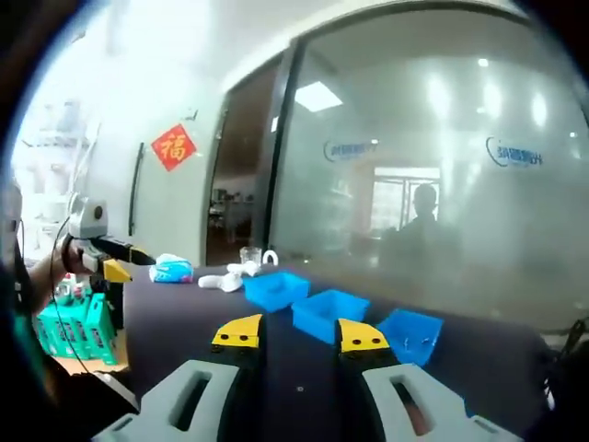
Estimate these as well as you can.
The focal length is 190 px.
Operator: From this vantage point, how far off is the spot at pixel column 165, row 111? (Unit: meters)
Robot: 1.181
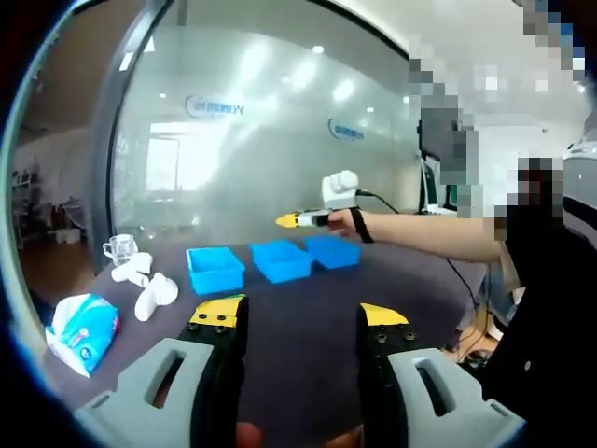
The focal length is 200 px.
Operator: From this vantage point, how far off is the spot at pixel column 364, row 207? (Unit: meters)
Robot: 1.042
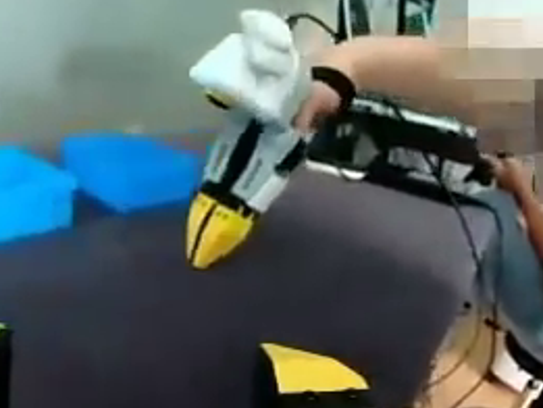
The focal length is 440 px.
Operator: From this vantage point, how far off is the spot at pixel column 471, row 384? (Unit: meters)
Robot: 1.384
